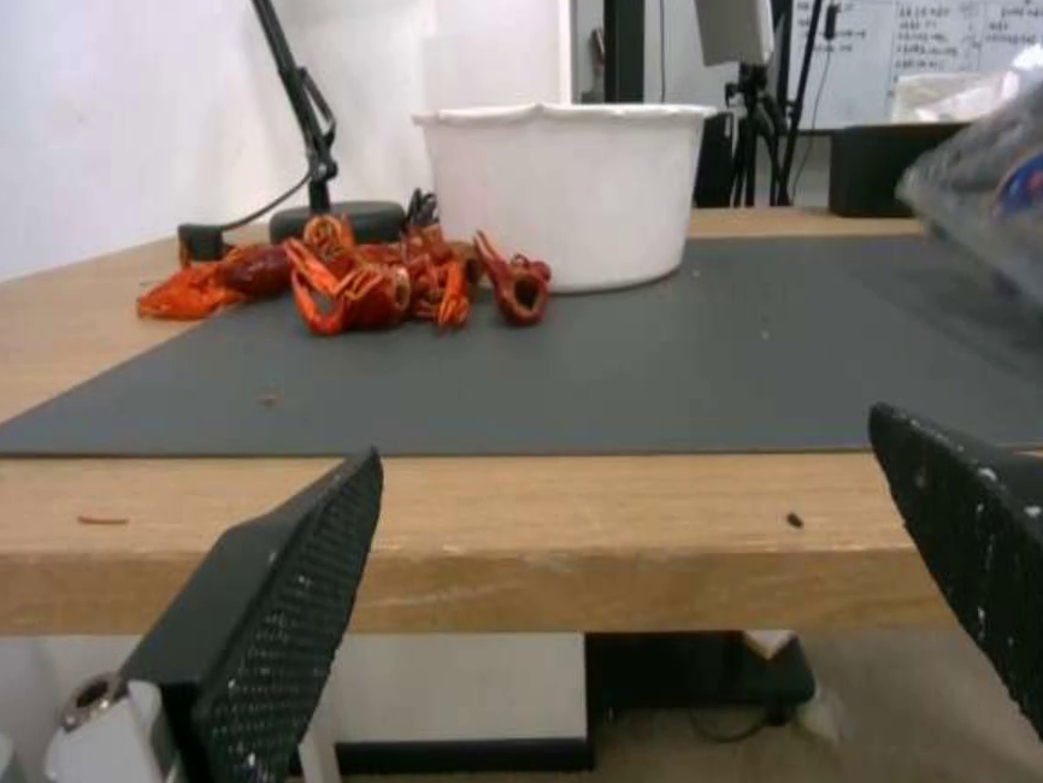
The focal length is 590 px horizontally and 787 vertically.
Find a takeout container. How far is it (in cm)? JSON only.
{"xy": [583, 188], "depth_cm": 36.9}
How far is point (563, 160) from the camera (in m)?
0.362
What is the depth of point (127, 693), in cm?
6.2
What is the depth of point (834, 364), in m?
0.277
